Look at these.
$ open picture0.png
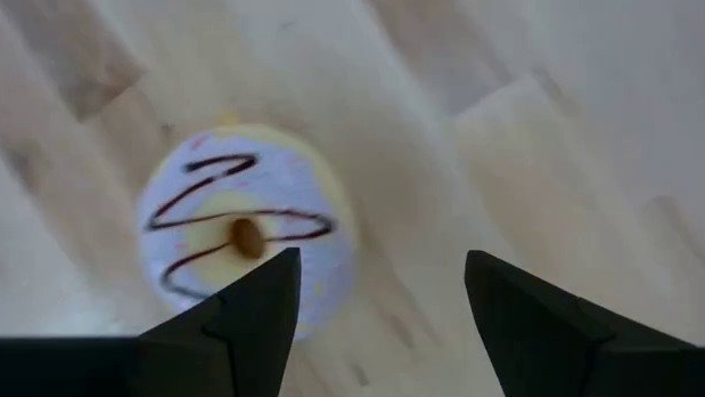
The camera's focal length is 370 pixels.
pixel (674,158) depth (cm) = 12.8
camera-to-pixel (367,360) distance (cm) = 15.8
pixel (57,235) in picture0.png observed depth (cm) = 17.6
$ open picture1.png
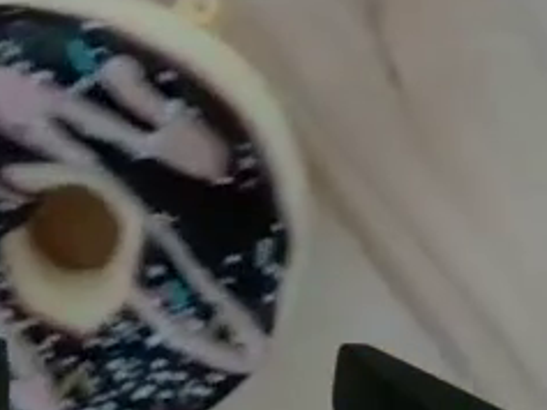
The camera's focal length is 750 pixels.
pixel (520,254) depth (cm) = 16.2
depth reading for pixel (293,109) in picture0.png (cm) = 14.8
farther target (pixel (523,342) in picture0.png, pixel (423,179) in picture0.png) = pixel (423,179) in picture0.png
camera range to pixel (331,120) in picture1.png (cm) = 15.0
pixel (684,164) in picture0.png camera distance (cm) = 12.8
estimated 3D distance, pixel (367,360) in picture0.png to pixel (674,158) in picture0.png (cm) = 13.8
